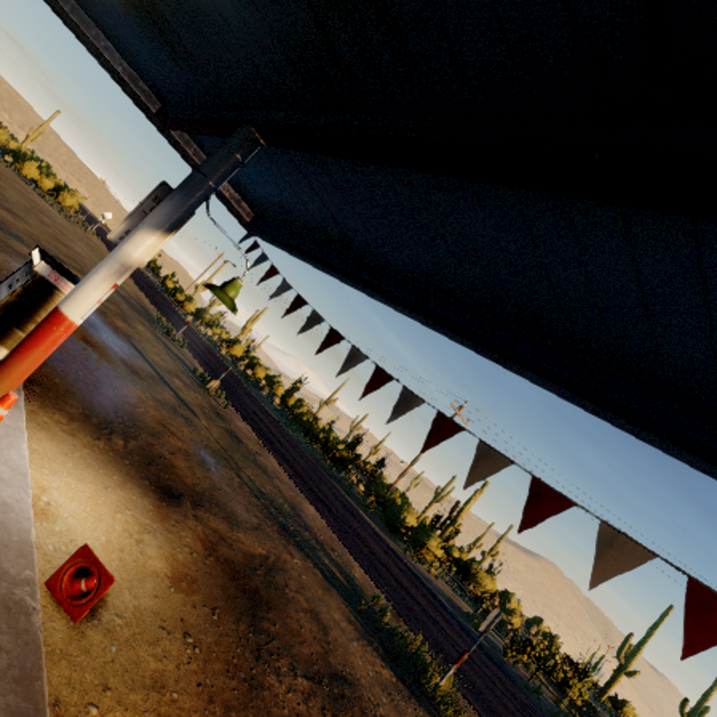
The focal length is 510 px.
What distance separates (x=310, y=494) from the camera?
16.9 metres

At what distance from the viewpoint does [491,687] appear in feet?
46.1

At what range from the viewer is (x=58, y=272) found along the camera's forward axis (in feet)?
16.1

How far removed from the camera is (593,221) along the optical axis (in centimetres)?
284

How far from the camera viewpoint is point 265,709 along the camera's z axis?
204 inches

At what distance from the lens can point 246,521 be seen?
933 cm

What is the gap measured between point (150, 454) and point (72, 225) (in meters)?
33.1

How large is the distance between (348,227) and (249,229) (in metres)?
3.45

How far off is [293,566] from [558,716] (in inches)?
574

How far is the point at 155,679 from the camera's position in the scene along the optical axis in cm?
423

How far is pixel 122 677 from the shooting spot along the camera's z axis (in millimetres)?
3932

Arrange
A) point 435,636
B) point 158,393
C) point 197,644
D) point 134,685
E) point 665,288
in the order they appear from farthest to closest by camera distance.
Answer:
point 435,636 > point 158,393 > point 197,644 > point 134,685 > point 665,288

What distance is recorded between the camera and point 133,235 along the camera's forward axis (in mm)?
4573

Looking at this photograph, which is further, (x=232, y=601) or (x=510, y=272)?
(x=232, y=601)

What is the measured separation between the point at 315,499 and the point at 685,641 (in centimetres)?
1439

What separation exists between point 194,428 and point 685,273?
36.1 ft

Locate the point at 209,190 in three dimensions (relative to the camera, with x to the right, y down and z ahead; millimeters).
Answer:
(-1471, -1653, 4762)

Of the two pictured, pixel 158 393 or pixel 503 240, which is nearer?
pixel 503 240

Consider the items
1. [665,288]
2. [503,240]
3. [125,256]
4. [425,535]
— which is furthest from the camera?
[425,535]

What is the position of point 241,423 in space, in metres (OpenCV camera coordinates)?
(-4.26, 2.29, 18.17)

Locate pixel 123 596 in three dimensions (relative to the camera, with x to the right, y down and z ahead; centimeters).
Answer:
(-221, 220, 474)

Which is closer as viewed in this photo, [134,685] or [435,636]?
[134,685]

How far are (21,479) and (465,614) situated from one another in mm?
22257
